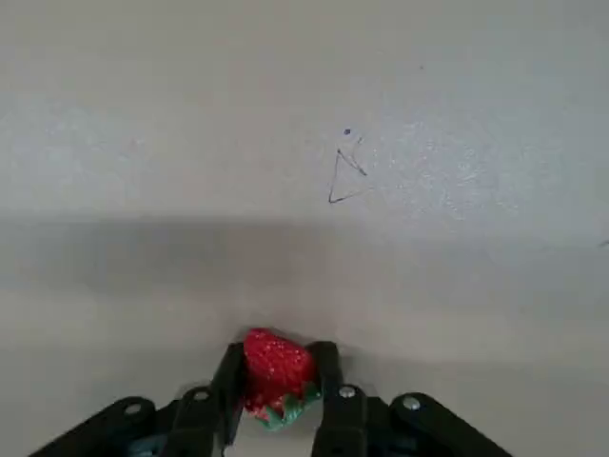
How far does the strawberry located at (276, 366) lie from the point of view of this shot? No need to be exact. Roughly 14 centimetres from the viewpoint.
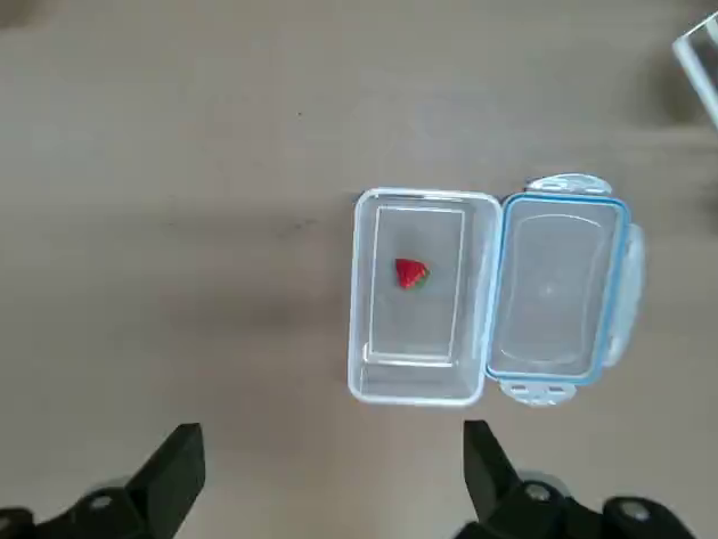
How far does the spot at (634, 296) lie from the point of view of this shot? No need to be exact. Roughly 47 centimetres from the viewpoint.
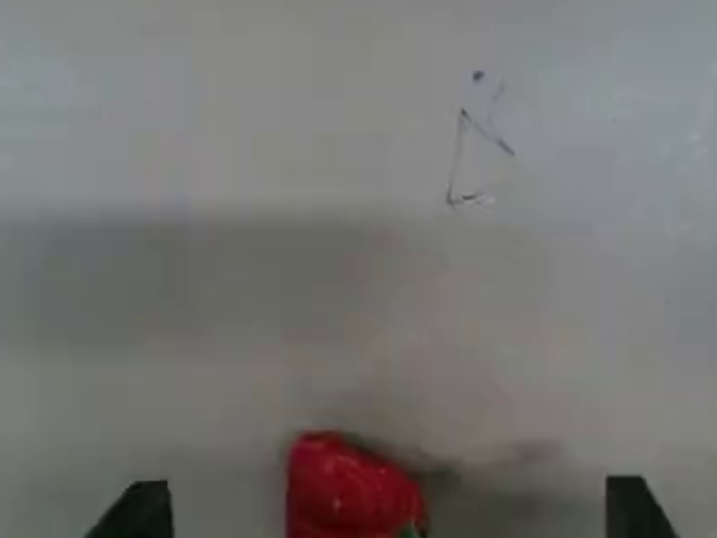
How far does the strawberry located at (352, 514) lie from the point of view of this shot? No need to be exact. Roughly 16 centimetres from the viewpoint.
